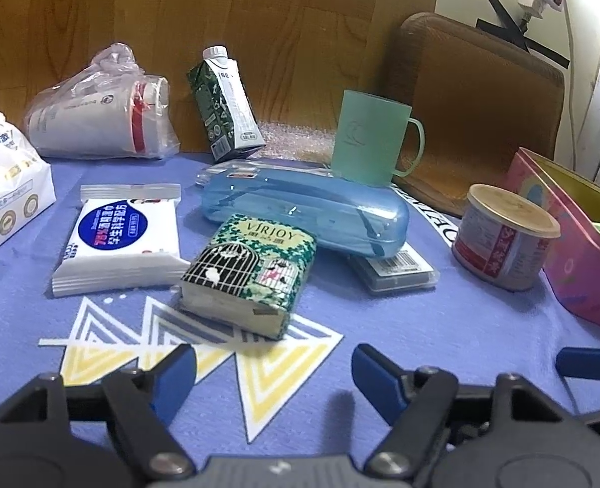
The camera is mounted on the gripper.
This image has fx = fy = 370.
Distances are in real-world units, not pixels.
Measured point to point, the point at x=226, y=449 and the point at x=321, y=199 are 0.176 meters apart.
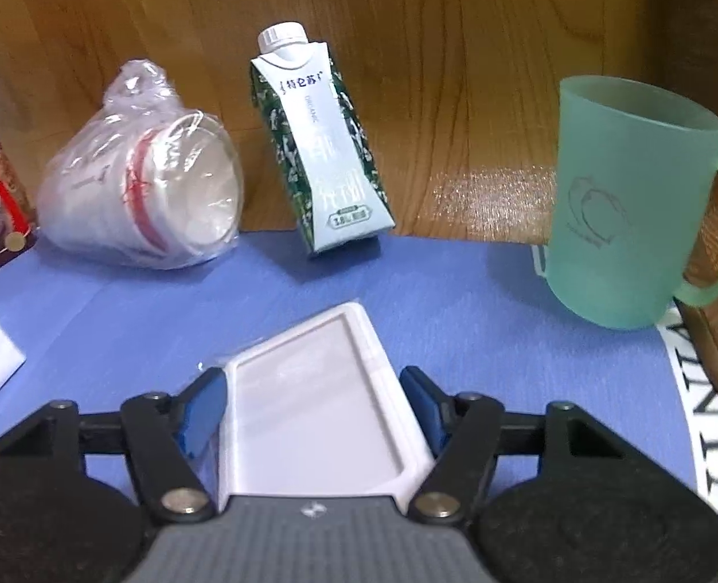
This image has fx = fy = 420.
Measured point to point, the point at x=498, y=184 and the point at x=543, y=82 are 0.072 meters apart.
